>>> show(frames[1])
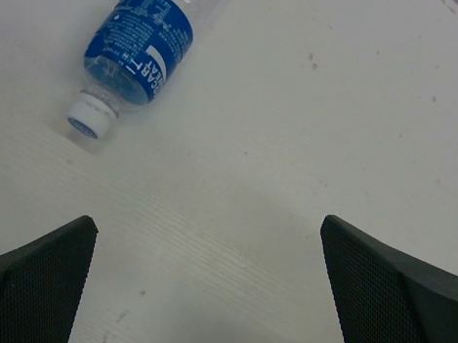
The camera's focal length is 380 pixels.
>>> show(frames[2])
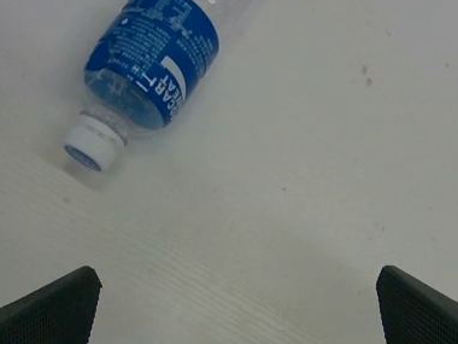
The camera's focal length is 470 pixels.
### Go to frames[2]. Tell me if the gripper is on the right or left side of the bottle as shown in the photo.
Right.

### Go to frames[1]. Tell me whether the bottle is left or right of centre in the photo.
Left.

